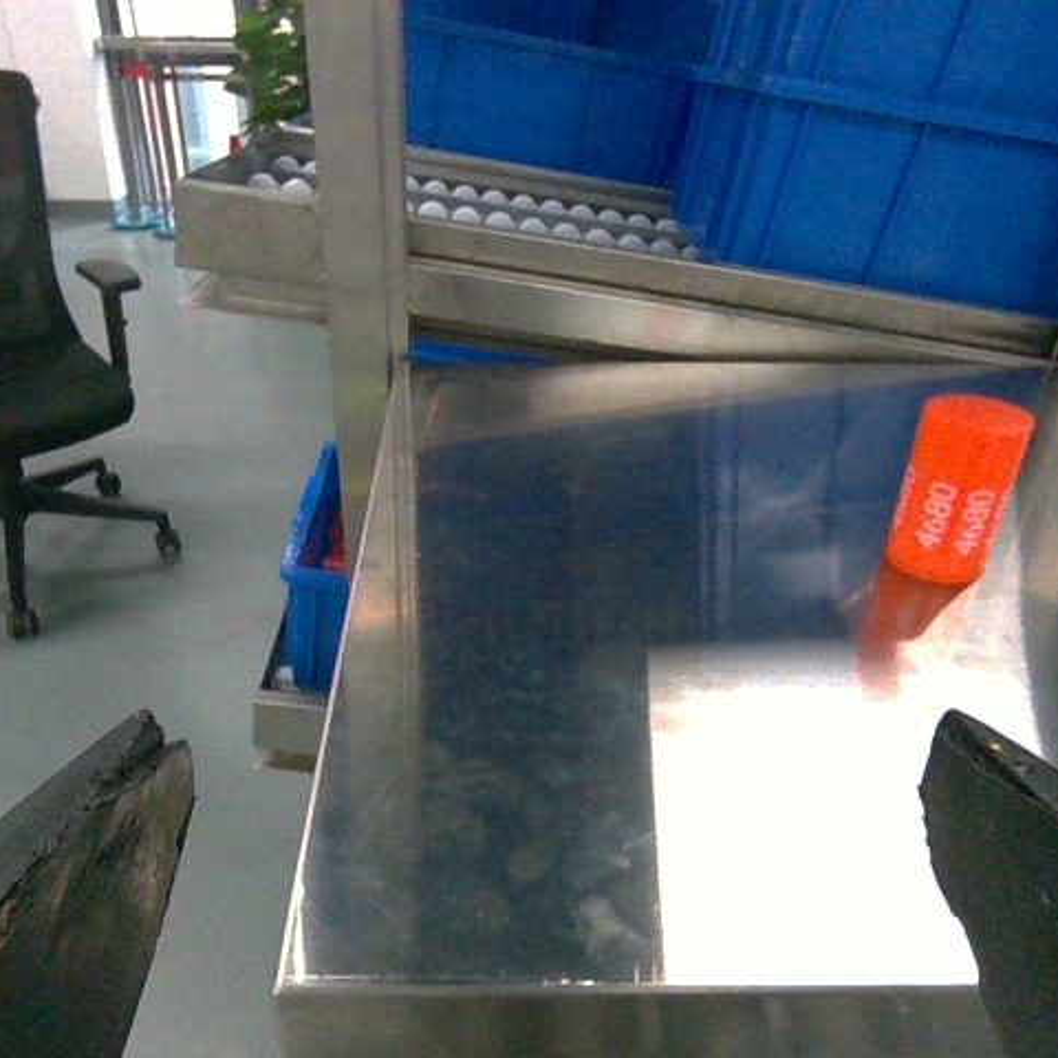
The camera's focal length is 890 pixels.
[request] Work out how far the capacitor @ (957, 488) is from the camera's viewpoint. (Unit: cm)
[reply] 41.7cm
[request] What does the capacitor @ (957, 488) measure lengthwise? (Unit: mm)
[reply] 94mm
